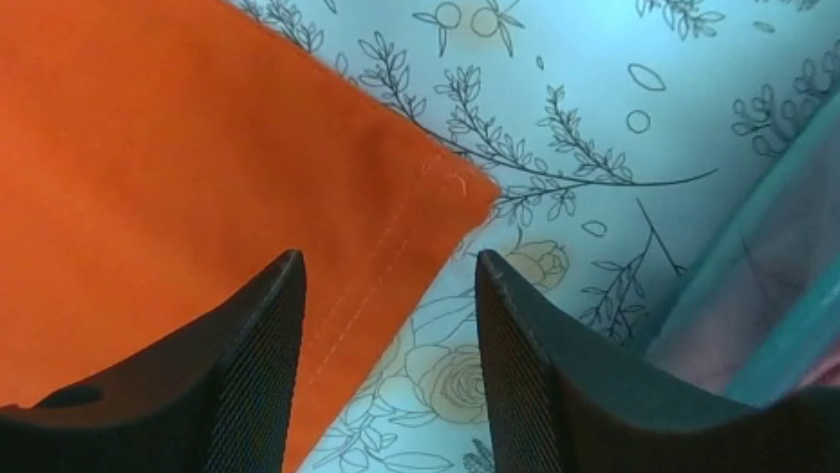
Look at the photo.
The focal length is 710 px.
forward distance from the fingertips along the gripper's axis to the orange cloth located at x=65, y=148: 3.2 cm
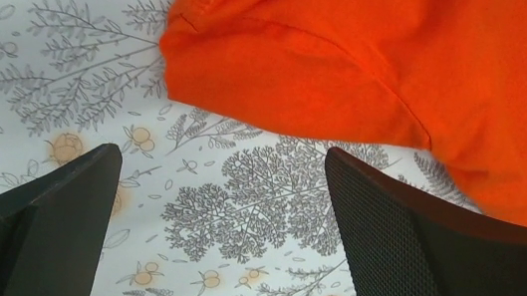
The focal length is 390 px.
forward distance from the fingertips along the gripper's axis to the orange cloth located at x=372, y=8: 8.9 cm
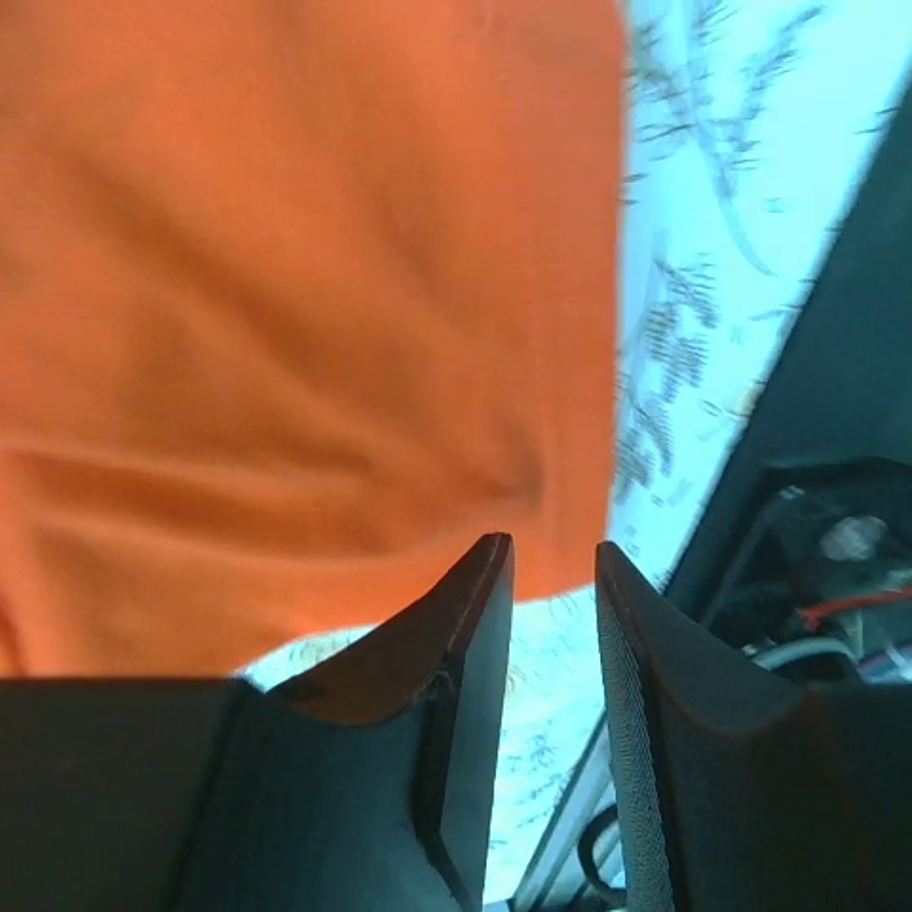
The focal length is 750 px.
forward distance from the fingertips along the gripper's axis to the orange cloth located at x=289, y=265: 2.2 cm
